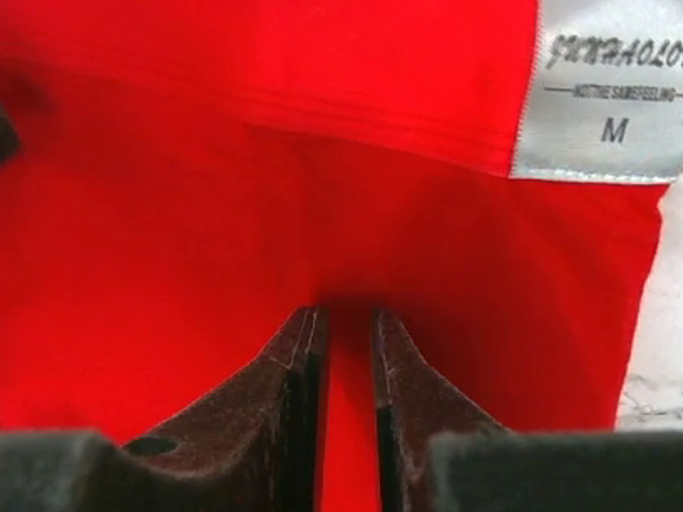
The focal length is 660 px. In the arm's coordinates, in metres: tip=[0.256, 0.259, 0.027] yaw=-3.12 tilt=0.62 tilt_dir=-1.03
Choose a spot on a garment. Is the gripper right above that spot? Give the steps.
Garment: at (267, 128)
Where the gripper would land: (351, 321)
Offset right in the picture ≈ -0.017 m
Offset up in the picture ≈ 0.043 m
Picture right, in the arm's axes = (cos(yaw), sin(yaw)) = (cos(-3.12), sin(-3.12)) = (-1.000, -0.022)
Picture up, in the arm's axes = (-sin(yaw), cos(yaw)) = (0.022, -1.000)
Move = offset right × picture right + offset up × picture up = -0.017 × (-1.000, -0.022) + 0.043 × (0.022, -1.000) = (0.018, -0.043) m
New position = tip + move = (0.256, 0.259) + (0.018, -0.043) = (0.274, 0.216) m
Length of the move = √(0.018² + (-0.043)²) = 0.047 m
Lined up (within 0.02 m)? 0.047 ≥ 0.02, so no
